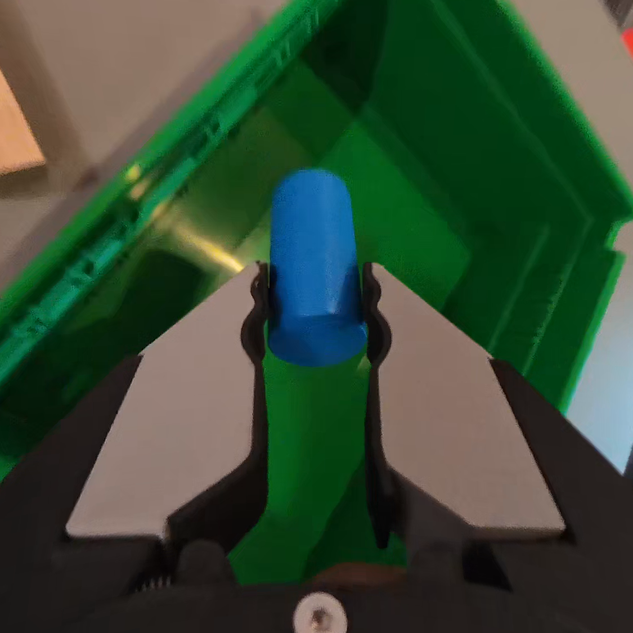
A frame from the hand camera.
The camera is separated from the surface at (x=301, y=288) by 0.13 meters.
Between the green bin near (x=538, y=144) and the surface at (x=124, y=492), the greater distance from the camera belongs to the green bin near (x=538, y=144).
In camera coordinates, the surface at (x=167, y=298) has a depth of 0.23 meters.
The distance between the lens and the surface at (x=262, y=267) is 0.13 meters.
The surface at (x=239, y=449) appears at a camera distance of 0.07 meters.
